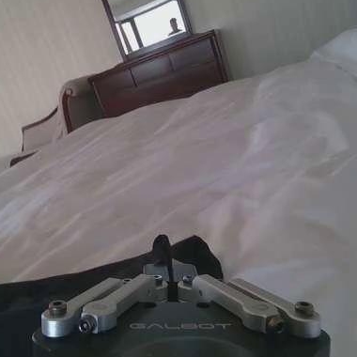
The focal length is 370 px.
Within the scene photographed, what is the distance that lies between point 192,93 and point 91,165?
2327 mm

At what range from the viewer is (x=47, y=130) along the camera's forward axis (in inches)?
151.12

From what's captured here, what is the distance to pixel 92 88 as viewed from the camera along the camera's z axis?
3.273 m

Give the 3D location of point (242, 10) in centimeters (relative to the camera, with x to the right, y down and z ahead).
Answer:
(54.6, -145.9, 326.2)

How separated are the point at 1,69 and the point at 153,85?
187.5 centimetres

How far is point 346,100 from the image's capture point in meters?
0.719

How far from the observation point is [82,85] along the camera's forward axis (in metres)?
3.144

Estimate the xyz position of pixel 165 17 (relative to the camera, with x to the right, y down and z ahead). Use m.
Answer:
(-0.119, -1.467, 3.365)

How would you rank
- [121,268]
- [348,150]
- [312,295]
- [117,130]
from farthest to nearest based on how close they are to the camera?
[117,130]
[348,150]
[121,268]
[312,295]

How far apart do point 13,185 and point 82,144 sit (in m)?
0.329

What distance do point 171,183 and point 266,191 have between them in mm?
199

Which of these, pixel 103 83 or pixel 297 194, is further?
pixel 103 83

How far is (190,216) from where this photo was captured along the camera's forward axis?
0.475 meters

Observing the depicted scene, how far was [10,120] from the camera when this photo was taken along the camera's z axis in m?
4.038

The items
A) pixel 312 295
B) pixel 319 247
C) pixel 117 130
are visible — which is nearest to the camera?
pixel 312 295

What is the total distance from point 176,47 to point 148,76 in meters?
0.333

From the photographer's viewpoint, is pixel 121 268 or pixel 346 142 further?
pixel 346 142

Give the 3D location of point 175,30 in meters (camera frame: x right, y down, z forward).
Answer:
(-0.034, -1.354, 3.389)

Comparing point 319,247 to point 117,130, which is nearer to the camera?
point 319,247

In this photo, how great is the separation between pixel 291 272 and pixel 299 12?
3.371 meters

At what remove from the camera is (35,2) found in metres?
3.523

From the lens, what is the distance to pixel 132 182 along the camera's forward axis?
2.129 feet

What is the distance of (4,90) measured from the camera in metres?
3.917
